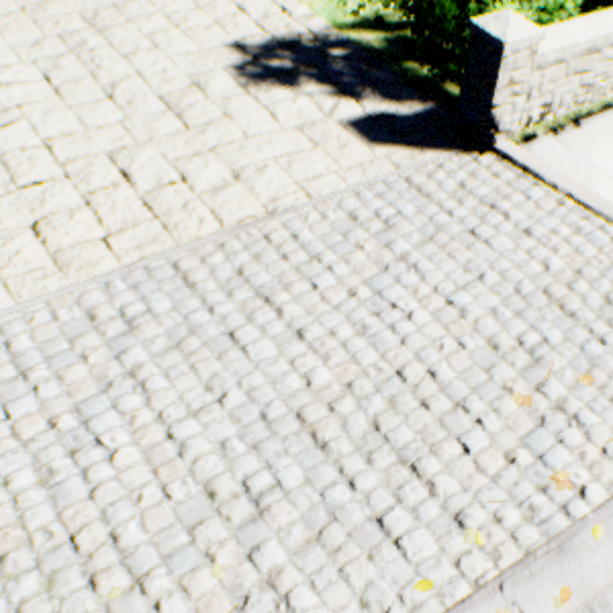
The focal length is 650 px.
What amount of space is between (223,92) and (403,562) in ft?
16.4

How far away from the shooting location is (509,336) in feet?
14.5

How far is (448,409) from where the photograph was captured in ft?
13.0

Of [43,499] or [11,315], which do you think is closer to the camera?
[43,499]

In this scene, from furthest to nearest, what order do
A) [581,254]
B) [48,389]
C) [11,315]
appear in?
1. [581,254]
2. [11,315]
3. [48,389]

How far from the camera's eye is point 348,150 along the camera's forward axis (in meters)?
6.16

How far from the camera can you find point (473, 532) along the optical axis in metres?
3.37

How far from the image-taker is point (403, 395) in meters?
4.05

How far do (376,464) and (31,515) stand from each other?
1870 millimetres

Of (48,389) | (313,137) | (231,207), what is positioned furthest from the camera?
(313,137)

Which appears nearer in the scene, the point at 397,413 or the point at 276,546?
the point at 276,546

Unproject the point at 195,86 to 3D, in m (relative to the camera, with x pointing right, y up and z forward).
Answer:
(-0.99, 1.97, 6.87)

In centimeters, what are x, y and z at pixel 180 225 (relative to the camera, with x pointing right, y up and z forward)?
(-92, 55, 537)

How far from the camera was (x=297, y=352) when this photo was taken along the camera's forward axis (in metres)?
4.33

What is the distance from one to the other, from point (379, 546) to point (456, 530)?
0.45m

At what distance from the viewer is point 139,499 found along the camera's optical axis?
139 inches

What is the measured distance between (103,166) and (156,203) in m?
0.67

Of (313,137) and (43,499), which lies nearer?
(43,499)

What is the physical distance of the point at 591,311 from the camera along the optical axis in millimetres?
4613

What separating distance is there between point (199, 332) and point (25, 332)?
1103mm

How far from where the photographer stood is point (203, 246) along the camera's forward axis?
519 centimetres

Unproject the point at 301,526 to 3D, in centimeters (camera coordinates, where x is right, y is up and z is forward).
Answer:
(-3, -119, 340)

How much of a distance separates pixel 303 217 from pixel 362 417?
81.1 inches
